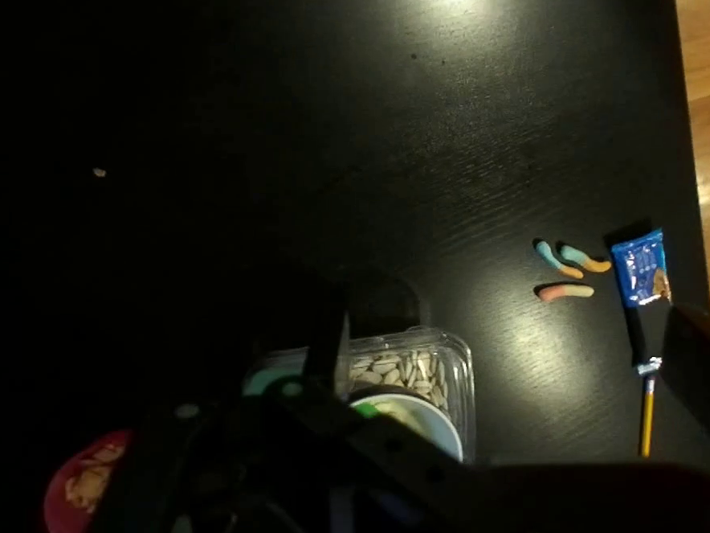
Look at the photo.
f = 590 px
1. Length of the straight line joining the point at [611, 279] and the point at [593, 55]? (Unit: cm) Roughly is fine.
20 centimetres
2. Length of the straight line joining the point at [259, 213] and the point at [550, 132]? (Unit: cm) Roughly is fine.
26 centimetres
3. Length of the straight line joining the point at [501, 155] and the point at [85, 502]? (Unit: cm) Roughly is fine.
45 centimetres
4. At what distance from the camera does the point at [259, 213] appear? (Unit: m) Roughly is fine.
0.49 metres
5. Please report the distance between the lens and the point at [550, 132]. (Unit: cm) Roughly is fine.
50 centimetres
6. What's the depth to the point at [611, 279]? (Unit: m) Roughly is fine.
0.54 metres
